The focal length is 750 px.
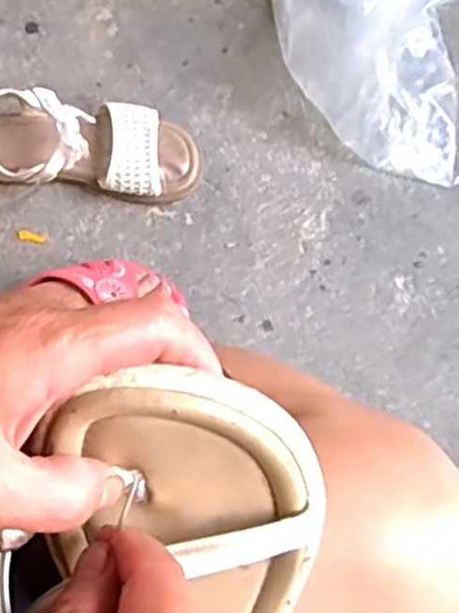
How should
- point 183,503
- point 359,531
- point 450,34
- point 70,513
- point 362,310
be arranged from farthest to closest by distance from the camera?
point 450,34
point 362,310
point 359,531
point 183,503
point 70,513

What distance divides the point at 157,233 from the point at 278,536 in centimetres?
54.0

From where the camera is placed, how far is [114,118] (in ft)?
2.394

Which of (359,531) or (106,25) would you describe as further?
(106,25)

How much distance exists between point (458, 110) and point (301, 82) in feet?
0.558

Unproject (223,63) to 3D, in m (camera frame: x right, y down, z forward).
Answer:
(-0.008, -0.260, 0.809)

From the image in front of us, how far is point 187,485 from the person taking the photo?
0.788 ft

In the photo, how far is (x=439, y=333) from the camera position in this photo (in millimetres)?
777

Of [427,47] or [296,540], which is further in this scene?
[427,47]

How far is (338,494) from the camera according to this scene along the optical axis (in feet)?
1.064

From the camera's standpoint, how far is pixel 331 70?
0.794 meters

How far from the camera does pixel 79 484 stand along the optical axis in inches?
8.43

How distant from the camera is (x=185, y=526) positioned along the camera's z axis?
24.8 centimetres

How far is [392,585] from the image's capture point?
1.071 feet

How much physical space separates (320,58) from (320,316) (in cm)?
26.9

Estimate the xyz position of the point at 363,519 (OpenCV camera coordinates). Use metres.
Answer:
(0.053, 0.087, 0.323)

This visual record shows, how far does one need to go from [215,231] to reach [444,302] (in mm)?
236

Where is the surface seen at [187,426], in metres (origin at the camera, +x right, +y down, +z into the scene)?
(-0.013, 0.035, 0.224)

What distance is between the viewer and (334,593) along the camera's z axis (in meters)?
0.320

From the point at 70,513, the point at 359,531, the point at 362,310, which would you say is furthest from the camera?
the point at 362,310

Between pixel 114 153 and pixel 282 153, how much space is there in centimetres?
18.4

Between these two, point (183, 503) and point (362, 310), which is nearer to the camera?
point (183, 503)

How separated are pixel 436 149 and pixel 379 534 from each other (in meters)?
0.570
